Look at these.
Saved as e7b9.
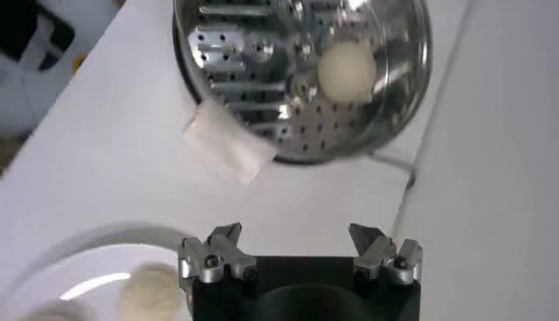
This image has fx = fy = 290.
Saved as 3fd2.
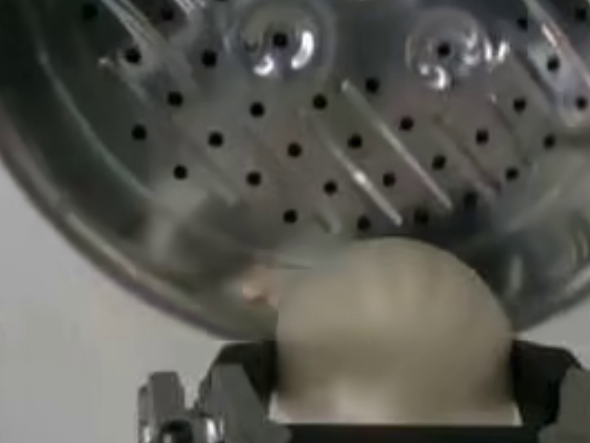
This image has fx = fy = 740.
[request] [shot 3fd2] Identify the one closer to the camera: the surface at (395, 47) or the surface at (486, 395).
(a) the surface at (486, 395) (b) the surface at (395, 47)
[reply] a
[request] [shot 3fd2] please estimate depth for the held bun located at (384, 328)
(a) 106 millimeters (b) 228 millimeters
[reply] b
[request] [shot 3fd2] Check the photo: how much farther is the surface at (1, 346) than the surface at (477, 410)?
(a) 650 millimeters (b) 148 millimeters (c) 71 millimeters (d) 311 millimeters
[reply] d
